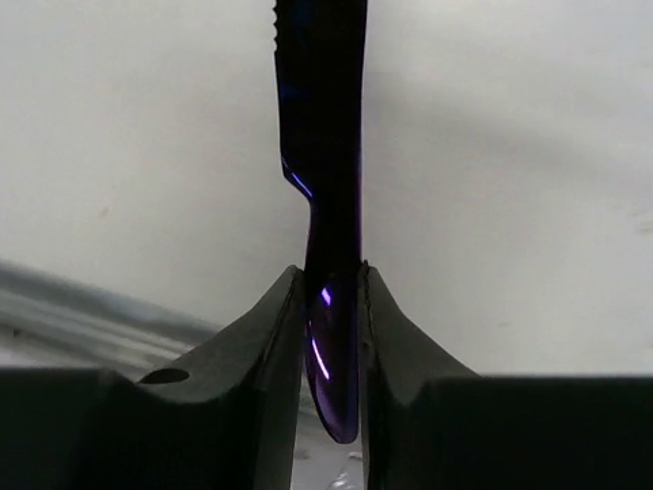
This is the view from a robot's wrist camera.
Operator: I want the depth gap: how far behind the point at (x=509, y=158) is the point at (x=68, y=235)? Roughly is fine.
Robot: Estimated 3 centimeters.
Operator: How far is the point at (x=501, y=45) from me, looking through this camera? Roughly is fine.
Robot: Estimated at 17 centimeters.
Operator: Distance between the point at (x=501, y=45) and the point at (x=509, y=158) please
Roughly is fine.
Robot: The distance is about 4 centimeters.
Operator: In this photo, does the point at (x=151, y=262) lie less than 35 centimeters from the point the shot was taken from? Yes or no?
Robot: yes
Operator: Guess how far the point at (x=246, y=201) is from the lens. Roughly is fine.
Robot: Close to 21 centimeters.
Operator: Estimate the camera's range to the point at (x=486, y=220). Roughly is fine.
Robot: It's 20 centimeters away.
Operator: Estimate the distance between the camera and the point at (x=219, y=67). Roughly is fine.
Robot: Depth: 19 centimeters.
